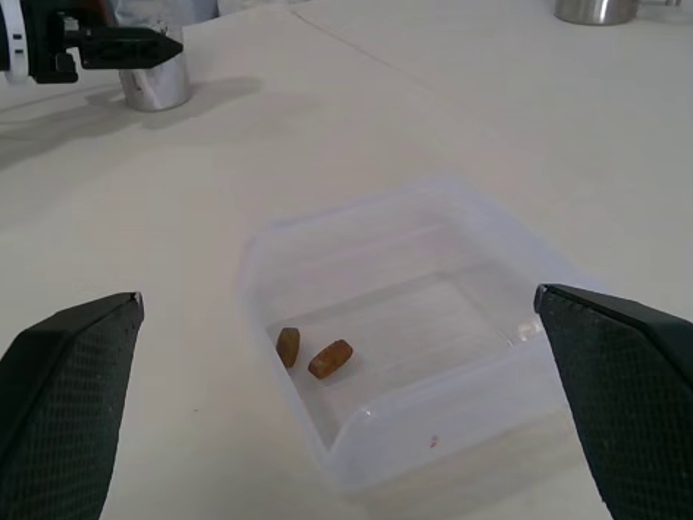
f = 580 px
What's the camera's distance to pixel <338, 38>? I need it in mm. About 580 mm from the camera.
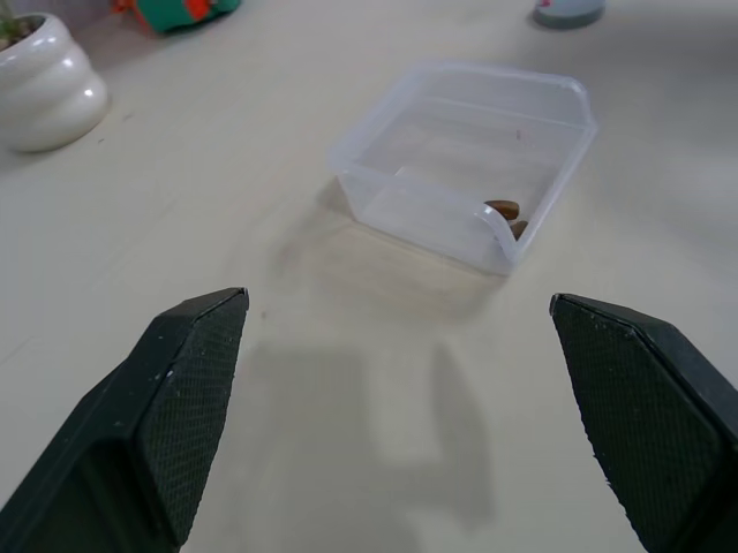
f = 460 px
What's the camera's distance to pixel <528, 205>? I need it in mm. About 236 mm from the camera.
